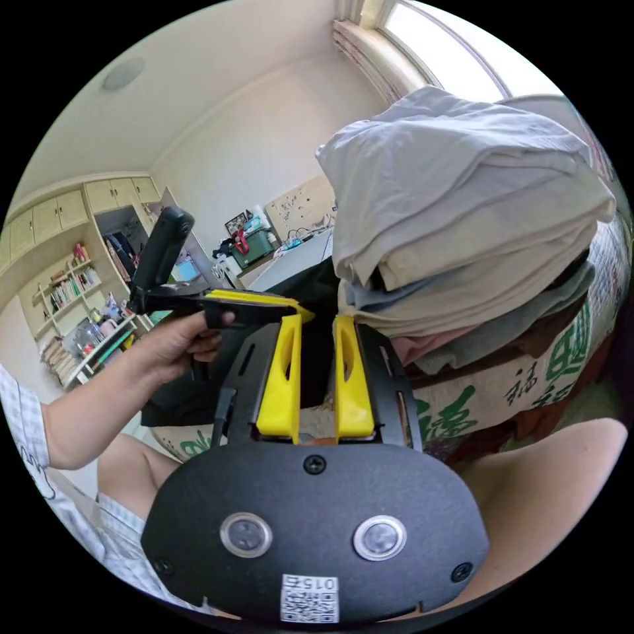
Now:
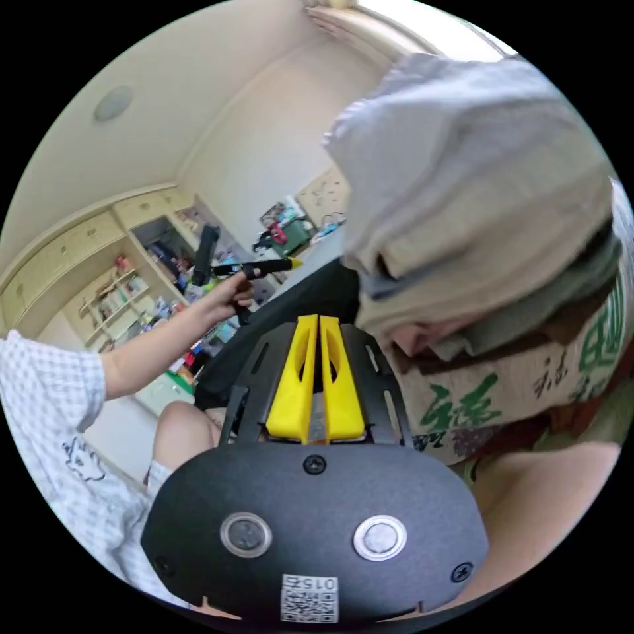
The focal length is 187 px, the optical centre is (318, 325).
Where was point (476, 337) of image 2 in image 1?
[460, 351]
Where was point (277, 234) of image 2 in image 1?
[240, 243]
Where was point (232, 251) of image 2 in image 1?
[191, 254]
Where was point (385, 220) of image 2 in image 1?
[394, 232]
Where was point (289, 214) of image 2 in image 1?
[255, 224]
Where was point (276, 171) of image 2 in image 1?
[250, 178]
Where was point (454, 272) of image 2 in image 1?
[447, 289]
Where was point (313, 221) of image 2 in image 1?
[278, 234]
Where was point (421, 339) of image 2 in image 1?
[412, 352]
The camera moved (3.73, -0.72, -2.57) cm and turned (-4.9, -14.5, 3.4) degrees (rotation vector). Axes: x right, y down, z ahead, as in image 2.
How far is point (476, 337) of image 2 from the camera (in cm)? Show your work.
In image 1: (460, 351)
Lens distortion: too large to triangulate
Depth by eye ≈ 16.7 cm
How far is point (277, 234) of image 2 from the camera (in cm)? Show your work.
In image 1: (240, 243)
Lens distortion: too large to triangulate
Depth by eye ≈ 254.1 cm
